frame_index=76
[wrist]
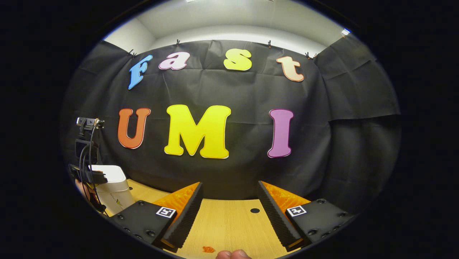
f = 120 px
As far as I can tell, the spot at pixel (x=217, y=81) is 24.6 inches from the camera.
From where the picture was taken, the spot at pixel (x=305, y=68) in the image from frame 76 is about 26.3 inches away.
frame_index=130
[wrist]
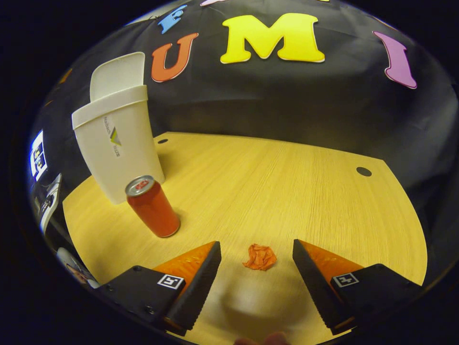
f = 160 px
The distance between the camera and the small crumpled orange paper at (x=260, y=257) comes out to 7.2 inches.
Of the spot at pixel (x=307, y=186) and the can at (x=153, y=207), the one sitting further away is the spot at pixel (x=307, y=186).
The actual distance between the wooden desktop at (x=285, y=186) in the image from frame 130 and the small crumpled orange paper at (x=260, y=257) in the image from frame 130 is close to 8.1 inches.
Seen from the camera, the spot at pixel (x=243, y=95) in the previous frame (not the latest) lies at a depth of 24.4 inches.
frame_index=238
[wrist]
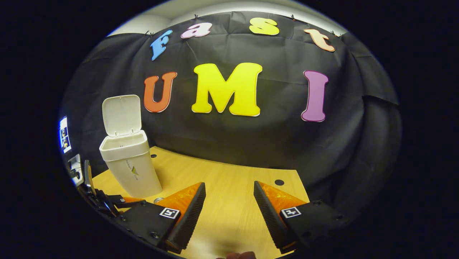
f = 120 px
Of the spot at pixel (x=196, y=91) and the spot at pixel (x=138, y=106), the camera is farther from the spot at pixel (x=196, y=91).
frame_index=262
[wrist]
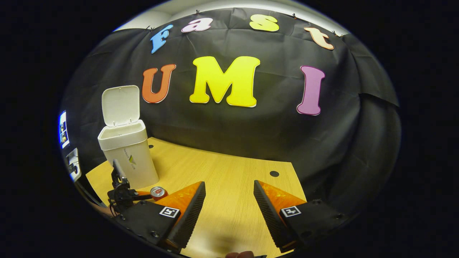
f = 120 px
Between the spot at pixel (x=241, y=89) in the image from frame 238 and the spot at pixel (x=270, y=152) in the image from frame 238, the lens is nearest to the spot at pixel (x=241, y=89) in the image from frame 238.
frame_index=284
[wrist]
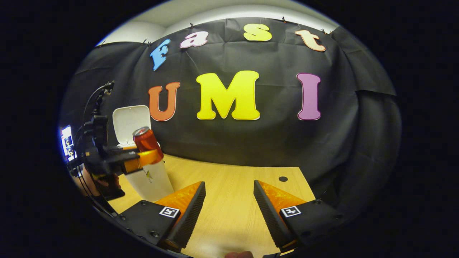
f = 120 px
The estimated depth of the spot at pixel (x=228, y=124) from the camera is 25.8 inches.
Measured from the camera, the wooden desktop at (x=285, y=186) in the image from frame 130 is 13.4 inches away.
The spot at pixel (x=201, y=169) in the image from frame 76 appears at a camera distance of 23.3 inches.
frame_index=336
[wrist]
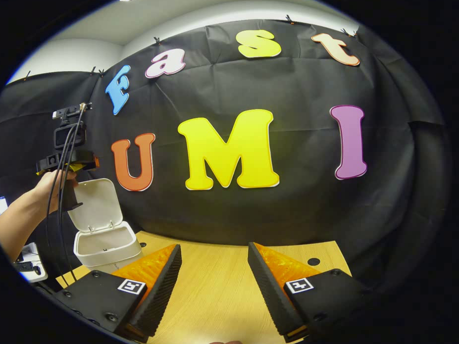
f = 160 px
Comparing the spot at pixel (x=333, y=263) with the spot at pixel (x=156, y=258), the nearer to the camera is the spot at pixel (x=156, y=258).
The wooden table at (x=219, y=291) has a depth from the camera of 15.9 inches.
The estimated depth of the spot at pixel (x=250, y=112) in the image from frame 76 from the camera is 24.1 inches.
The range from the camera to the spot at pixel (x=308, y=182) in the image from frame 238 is 24.3 inches.
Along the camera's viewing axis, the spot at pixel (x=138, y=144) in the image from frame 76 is 22.1 inches out.
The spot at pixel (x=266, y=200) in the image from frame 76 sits 4.1 inches from the camera.
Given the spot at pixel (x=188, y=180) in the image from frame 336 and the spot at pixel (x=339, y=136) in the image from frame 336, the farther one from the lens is the spot at pixel (x=188, y=180) in the image from frame 336.
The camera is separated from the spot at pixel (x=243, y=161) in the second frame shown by 18.2 inches.
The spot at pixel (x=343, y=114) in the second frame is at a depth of 14.6 inches.
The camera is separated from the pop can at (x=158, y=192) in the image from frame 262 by 10.1 inches.
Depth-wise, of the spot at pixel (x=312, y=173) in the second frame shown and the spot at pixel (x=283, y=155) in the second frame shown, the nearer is the spot at pixel (x=312, y=173) in the second frame shown.
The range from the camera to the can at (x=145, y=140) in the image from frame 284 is 10.7 inches.
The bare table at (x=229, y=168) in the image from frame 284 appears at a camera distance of 28.5 inches.
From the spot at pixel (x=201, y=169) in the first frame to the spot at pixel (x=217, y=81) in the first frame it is 23.1 inches.
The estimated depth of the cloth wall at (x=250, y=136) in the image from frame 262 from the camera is 25.0 inches.
